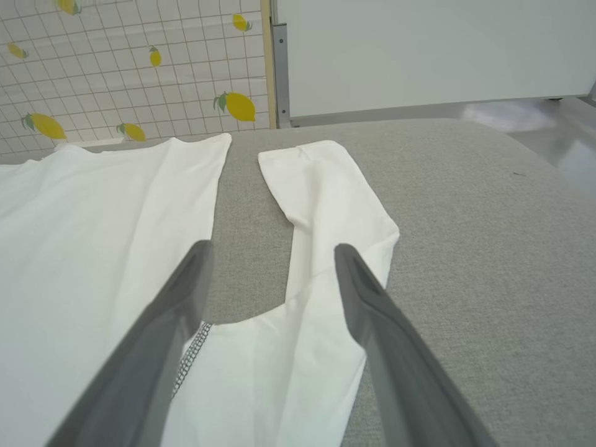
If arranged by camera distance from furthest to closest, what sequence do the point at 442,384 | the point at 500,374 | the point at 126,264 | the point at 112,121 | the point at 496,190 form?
the point at 112,121
the point at 496,190
the point at 126,264
the point at 500,374
the point at 442,384

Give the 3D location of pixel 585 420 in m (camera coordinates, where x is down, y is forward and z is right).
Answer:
(0.109, 0.178, 0.158)

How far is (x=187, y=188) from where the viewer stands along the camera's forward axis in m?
0.317

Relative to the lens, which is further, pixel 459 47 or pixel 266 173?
pixel 459 47

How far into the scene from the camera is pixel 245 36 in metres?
0.761

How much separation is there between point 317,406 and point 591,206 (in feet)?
1.068

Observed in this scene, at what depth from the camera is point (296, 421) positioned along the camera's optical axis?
6.73 inches

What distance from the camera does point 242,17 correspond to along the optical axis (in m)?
0.731

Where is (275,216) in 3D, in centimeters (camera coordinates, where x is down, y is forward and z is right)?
(-0.6, 28.7, -2.0)

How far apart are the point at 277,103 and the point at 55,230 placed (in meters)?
0.876

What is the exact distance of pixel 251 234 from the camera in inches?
10.65

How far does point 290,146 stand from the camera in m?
0.389

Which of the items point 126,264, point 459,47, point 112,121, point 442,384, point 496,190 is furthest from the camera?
point 459,47

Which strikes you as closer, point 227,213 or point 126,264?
point 126,264

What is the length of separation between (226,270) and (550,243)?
0.884 ft

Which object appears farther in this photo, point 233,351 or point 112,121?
point 112,121

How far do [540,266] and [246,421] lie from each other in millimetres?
246

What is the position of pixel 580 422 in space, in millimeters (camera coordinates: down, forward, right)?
(109, 177, 155)

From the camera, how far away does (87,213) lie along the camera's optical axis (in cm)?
28.8

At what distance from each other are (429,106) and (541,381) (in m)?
1.111

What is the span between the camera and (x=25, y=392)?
0.176 meters

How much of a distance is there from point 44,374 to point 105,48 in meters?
0.838

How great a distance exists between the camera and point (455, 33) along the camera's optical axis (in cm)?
96.9
